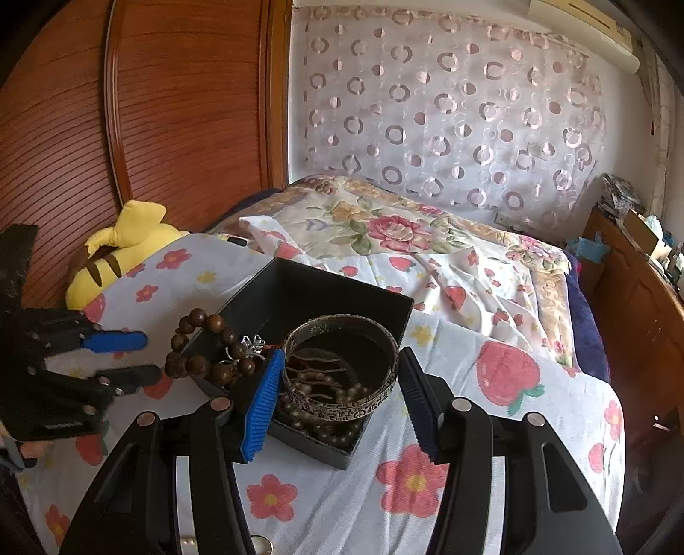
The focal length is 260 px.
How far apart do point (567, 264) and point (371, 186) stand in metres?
1.028

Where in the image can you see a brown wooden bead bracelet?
(205, 342)

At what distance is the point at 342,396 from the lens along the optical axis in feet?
0.557

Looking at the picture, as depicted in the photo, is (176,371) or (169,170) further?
(169,170)

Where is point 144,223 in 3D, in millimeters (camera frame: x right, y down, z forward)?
(-476, -155, 494)

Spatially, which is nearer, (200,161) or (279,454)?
(279,454)

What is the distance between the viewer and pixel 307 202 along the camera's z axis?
41.17 inches

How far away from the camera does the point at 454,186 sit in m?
1.683

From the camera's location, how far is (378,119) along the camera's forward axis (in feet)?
5.274

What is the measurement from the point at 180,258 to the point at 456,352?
370 millimetres

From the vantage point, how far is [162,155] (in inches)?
25.26

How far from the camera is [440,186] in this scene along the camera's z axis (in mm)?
1729

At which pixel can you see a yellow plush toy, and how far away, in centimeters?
[115, 248], 48.7 centimeters

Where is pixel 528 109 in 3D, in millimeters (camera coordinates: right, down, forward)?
(1228, -1171, 1088)

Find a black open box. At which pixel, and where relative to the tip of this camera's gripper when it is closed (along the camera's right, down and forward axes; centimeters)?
[299, 278], offset (-3.7, -4.5, 9.9)

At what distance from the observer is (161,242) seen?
54.7 centimetres

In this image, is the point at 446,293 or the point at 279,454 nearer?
the point at 279,454

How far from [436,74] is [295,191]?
1295 millimetres

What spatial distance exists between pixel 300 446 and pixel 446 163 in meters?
1.926

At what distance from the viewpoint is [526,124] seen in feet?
3.811

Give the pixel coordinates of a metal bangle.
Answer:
(342, 367)
